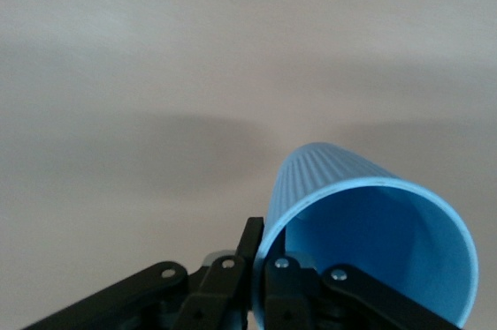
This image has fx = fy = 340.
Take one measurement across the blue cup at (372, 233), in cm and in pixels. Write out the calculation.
Real span ≈ 7.9 cm
Endpoints: (263, 235), (470, 233)
Apparent span = √((470 − 263)² + (235 − 233)²) = 207 px
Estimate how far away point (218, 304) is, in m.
0.09
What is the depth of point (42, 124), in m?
0.30
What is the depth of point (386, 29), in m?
0.31
